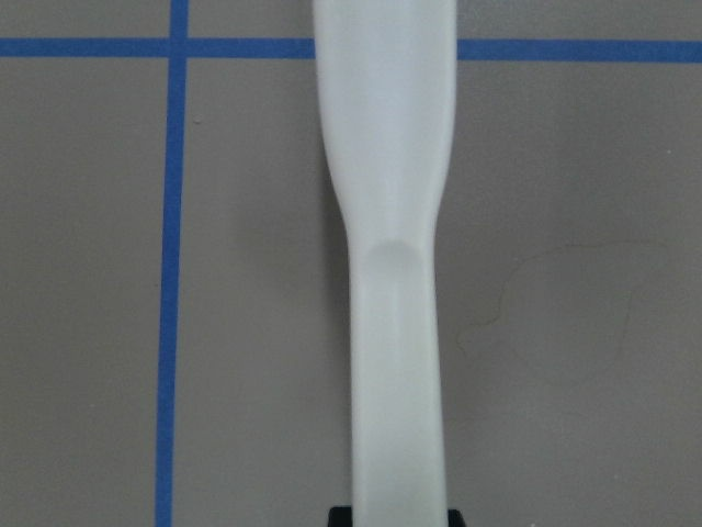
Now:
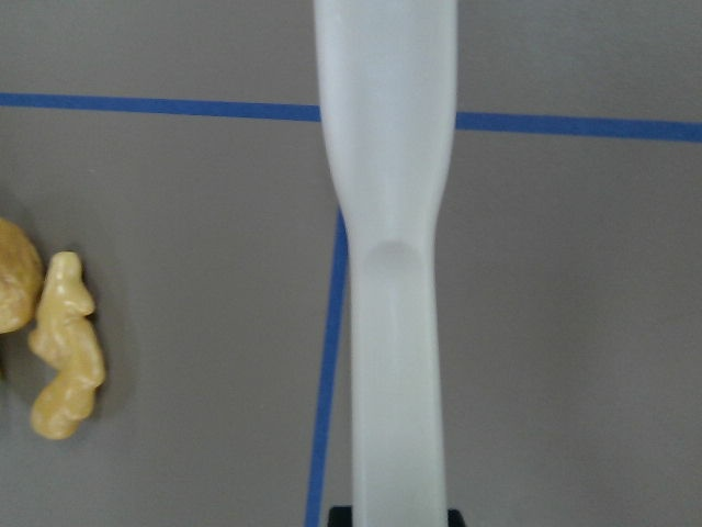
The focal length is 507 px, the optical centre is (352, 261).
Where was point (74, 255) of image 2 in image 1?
out of view
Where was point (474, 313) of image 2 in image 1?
[330, 272]
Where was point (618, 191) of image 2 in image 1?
[475, 122]
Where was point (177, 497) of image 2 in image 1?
out of view
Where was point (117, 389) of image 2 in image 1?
out of view
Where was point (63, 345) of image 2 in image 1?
out of view
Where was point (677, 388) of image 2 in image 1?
[550, 337]
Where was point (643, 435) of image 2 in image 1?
[518, 392]
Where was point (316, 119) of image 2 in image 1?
[131, 52]
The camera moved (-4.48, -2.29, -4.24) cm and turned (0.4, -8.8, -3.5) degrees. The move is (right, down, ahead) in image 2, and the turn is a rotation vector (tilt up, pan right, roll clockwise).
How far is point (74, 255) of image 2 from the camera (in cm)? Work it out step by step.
Same point in image 1: out of view, so can't triangulate
Depth ≈ 37.1 cm
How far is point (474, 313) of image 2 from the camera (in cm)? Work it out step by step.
Same point in image 1: (330, 272)
Lens distortion: small
Without the rotation = (330, 272) rotated by (-0.4, 8.8, 3.5) degrees = (407, 277)
Disparity in x = 407 - 474 = -67 px
Pixels from centre = 407 - 352 = 55 px
Depth = (focal length · move right - pixels from centre · move ahead) / disparity = (507 · (-4.48) - 55 · (-4.24)) / (-67) = (-2271.36 - (-233.2)) / (-67) = -2038.16 / (-67) = 30.4 cm
